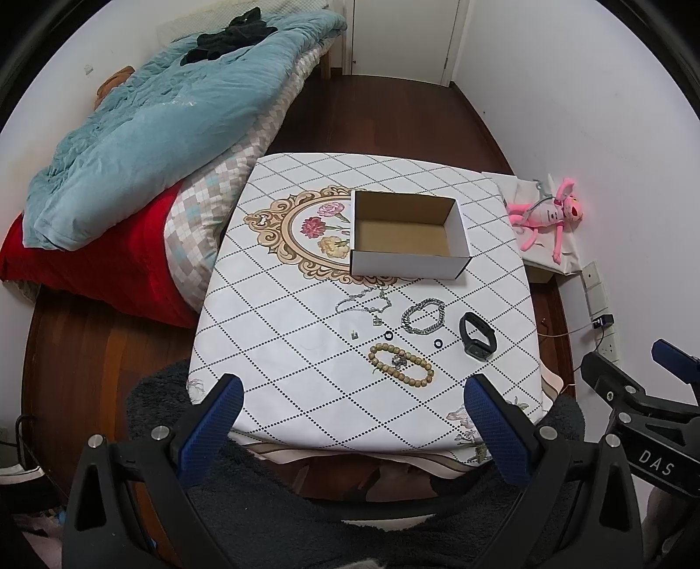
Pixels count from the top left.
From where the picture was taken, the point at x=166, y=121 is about 14.6 in away.
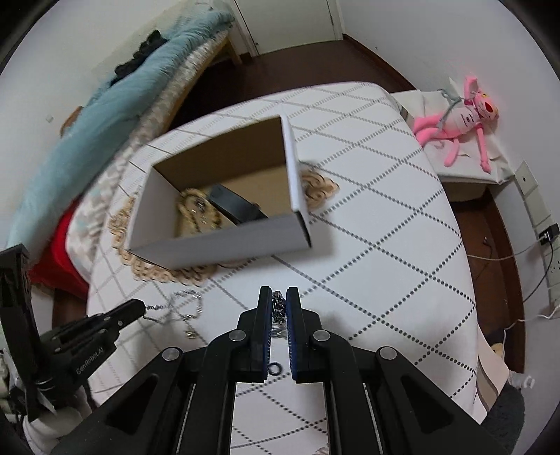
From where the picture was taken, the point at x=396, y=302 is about 6.5 in away.
